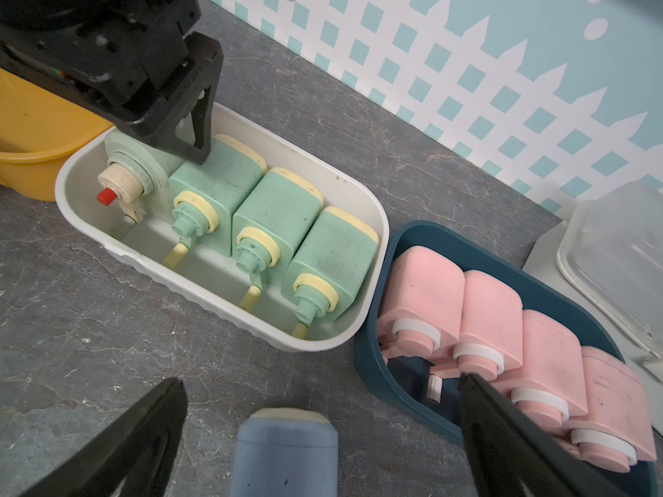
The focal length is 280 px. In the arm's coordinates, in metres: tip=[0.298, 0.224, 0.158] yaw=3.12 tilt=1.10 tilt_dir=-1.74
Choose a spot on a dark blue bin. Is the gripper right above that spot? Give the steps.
Dark blue bin: at (638, 482)
Spot straight below the gripper: (288, 417)
Error right in the image: about 0.256 m
Error up in the image: about -0.027 m
Image right, in the arm's axes = (cos(yaw), sin(yaw)) = (cos(3.12), sin(3.12)) = (-1.000, 0.022)
Image up, in the arm's axes = (-sin(yaw), cos(yaw)) = (-0.022, -1.000)
Move = error right * image right + error up * image up = 0.256 * (-1.000, 0.022) + (-0.027) * (-0.022, -1.000) = (-0.255, 0.033) m
Target = tip + move = (0.298, 0.224) + (-0.255, 0.033) = (0.043, 0.257) m
Length of the move = sqrt((-0.255)^2 + 0.033^2) = 0.257 m
Lined up (within 0.02 m)? 0.257 >= 0.02, so no
